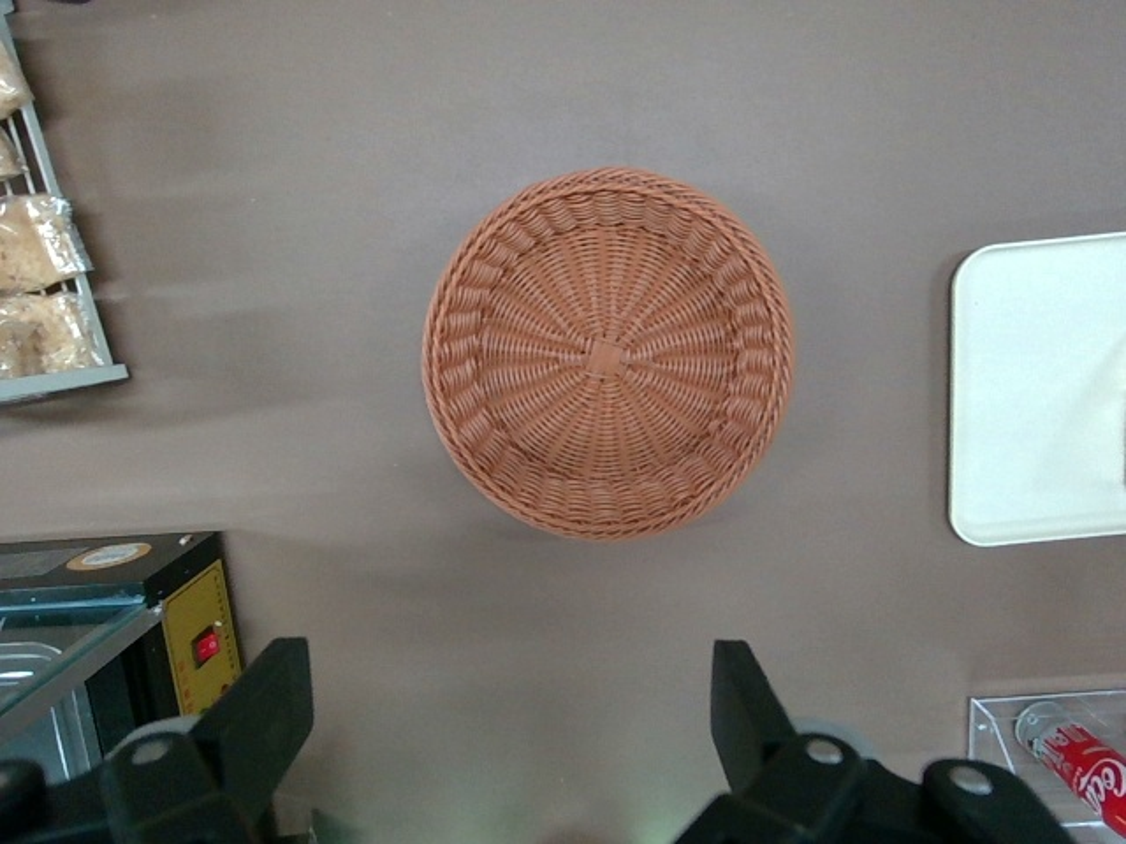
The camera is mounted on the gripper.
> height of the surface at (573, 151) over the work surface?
~0.0cm
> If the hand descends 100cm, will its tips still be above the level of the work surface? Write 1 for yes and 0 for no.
0
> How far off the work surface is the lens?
~59.6cm
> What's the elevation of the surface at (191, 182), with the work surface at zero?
~0.0cm
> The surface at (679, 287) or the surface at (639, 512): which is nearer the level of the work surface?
The surface at (679, 287)
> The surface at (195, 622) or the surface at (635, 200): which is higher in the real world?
The surface at (195, 622)
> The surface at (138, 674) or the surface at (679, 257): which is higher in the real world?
The surface at (138, 674)
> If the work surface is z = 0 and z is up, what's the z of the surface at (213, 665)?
~6.0cm
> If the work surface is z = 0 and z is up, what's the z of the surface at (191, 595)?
~7.1cm
